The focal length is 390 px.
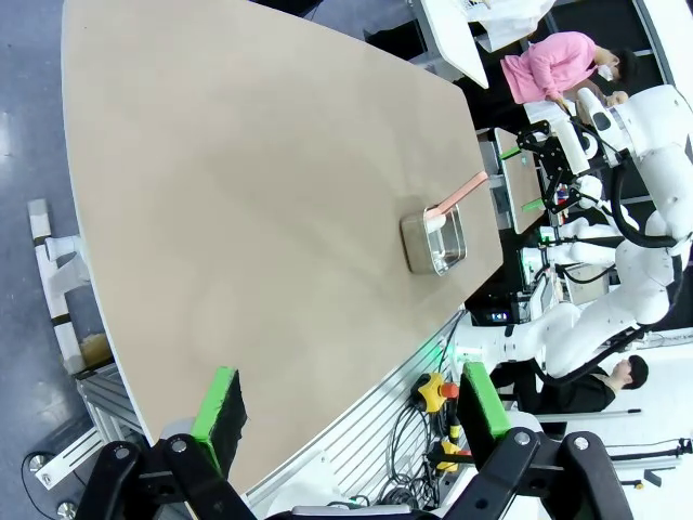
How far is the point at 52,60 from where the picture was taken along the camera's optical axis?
3.079 feet

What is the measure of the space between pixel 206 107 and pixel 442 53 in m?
1.061

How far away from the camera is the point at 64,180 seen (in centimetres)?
101.4

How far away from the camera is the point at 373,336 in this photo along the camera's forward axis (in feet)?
1.948

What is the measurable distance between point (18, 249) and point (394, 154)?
108.8 cm

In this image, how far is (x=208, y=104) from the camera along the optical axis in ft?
1.311

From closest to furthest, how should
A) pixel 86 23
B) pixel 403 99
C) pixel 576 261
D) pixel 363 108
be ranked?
pixel 86 23 < pixel 363 108 < pixel 403 99 < pixel 576 261

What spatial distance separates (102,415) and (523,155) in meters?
2.726

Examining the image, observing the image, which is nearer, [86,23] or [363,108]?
[86,23]

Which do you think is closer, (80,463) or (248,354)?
(248,354)

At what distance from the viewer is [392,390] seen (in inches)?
34.77

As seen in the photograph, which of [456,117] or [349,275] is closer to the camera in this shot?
[349,275]

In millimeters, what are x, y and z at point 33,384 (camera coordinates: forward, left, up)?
(858, 923, -348)

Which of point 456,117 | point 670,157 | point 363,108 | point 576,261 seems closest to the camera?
point 670,157

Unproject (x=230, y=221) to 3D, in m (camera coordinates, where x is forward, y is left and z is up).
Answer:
(0.412, 0.126, 0.048)

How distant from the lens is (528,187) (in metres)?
2.440

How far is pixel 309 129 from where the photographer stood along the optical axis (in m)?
0.534

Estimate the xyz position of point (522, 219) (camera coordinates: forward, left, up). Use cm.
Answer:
(215.3, -103.8, 27.3)

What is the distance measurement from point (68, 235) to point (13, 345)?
389 millimetres

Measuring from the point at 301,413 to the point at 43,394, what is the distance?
968 millimetres

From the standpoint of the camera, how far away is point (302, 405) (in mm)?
457

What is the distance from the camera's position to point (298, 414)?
0.449 metres

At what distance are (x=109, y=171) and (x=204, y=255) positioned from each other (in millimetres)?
127
